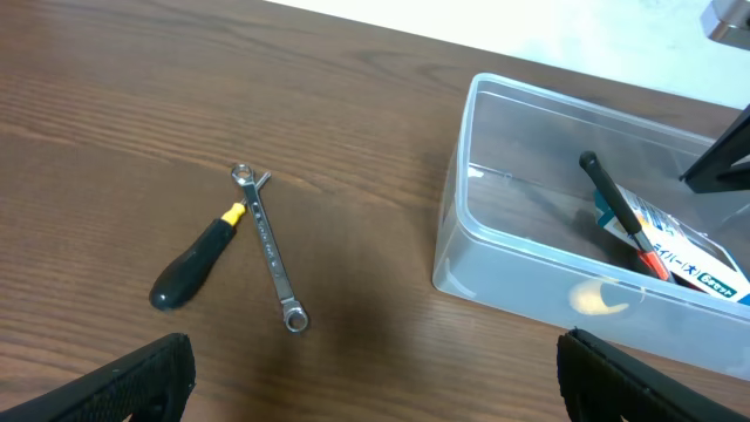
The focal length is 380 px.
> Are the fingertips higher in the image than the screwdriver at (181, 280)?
No
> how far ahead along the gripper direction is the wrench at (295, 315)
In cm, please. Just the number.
14.2
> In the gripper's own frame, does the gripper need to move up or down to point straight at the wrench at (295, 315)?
down
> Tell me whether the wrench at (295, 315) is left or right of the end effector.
left
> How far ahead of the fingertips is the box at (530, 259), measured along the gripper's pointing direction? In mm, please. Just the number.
125
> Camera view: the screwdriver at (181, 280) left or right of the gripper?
left
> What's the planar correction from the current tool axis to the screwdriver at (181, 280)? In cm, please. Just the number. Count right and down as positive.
[-13.5, 8.5]
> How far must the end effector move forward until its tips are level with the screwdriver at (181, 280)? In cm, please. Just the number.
14.1
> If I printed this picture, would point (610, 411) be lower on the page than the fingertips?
Yes
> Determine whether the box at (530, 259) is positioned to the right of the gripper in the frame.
Yes
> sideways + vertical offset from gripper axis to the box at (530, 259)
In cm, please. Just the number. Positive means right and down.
[9.3, 5.6]
